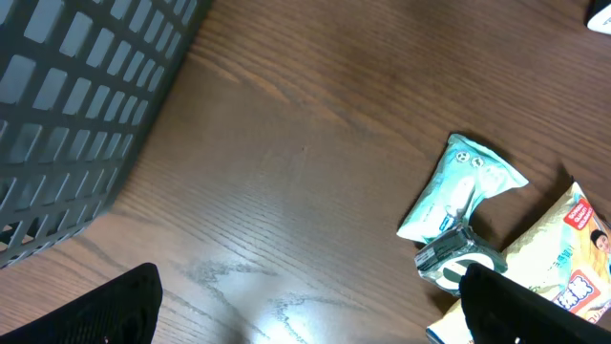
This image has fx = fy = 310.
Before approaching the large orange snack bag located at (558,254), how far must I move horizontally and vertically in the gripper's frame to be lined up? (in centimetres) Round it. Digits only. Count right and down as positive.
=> 24, 12
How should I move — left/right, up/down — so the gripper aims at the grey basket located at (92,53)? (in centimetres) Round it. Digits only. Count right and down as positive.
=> -13, -6
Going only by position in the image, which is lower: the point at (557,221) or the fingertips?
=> the fingertips
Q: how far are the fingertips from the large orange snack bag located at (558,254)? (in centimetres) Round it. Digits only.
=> 31
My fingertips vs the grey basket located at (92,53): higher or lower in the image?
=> lower
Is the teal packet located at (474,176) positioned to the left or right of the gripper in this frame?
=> right
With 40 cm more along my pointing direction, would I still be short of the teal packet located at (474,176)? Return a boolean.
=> false
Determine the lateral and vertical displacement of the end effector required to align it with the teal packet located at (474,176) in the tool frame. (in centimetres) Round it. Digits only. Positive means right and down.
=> 17, 7
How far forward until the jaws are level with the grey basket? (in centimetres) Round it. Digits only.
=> 13
